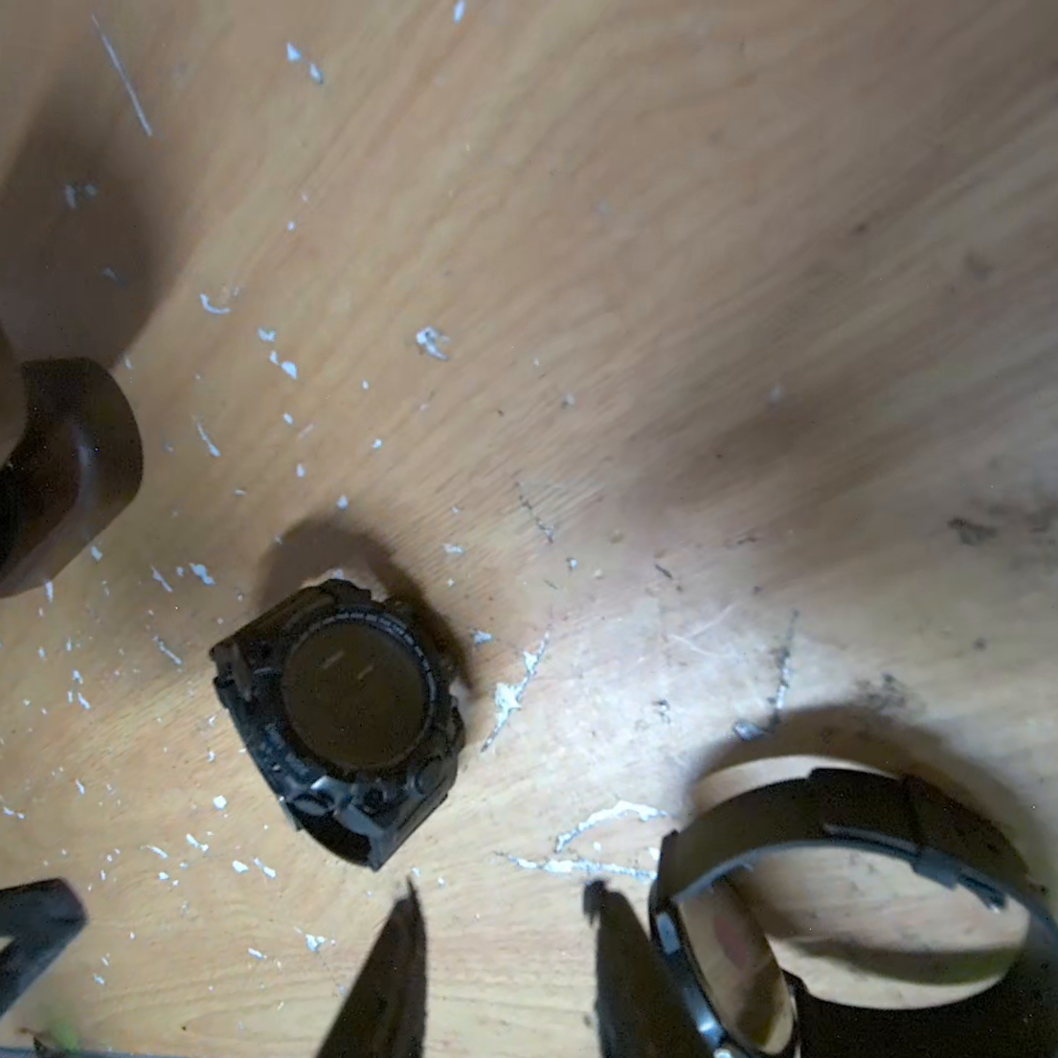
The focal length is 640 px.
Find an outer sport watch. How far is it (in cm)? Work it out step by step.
Pixel: (331, 683)
Edges: (280, 603), (423, 820)
Size in the image = √((423 - 280)² + (820 - 603)²) = 260 px
Real size ≈ 6.0 cm
Distance = focal length × real size / size in the image = 640 × 6.0 / 260 = 14.8 cm
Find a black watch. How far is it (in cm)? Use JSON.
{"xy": [695, 914], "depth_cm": 13.4}
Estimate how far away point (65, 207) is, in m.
0.20
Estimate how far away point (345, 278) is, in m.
0.16
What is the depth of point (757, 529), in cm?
12.8
